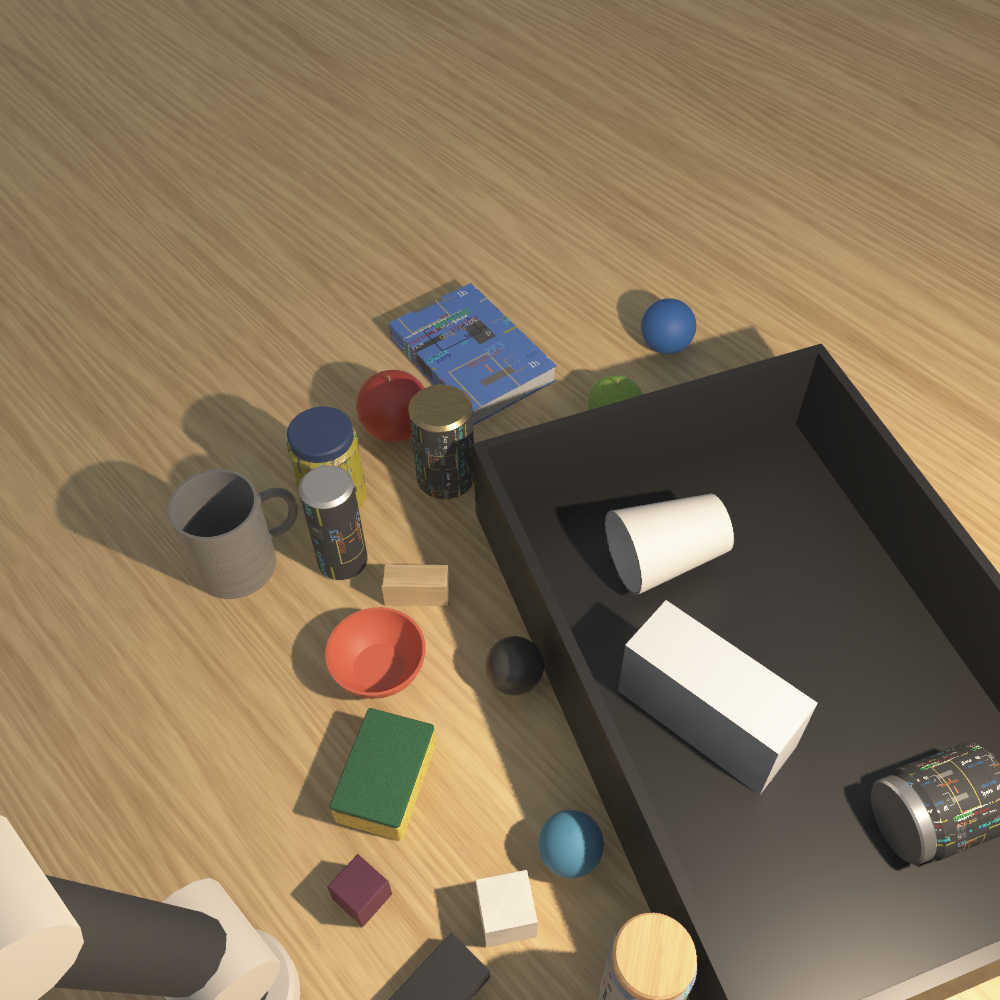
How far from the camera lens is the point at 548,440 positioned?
1120 millimetres

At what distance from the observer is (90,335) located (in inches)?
53.92

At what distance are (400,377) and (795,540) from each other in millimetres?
466

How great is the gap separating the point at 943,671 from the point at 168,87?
140.3 cm

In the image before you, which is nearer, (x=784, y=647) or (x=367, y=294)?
(x=784, y=647)

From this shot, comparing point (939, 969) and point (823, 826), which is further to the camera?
point (823, 826)

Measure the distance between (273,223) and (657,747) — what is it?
901 mm

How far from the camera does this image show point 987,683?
3.427ft

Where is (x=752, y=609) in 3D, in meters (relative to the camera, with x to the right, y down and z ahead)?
(0.258, 0.112, 1.112)

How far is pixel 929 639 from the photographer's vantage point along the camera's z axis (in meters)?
1.088

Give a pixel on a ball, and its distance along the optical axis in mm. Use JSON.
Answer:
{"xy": [668, 326], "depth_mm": 1286}

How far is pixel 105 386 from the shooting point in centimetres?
131.6

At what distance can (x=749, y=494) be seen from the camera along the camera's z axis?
1.201 meters

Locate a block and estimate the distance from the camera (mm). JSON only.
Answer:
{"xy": [714, 696], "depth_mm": 954}

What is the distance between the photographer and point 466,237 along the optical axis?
1475 millimetres

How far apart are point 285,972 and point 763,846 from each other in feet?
1.384

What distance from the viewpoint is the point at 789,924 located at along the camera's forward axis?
3.032 ft

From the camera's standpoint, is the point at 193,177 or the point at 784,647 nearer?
the point at 784,647

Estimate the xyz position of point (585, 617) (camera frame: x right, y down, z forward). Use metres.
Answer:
(0.087, 0.120, 1.109)
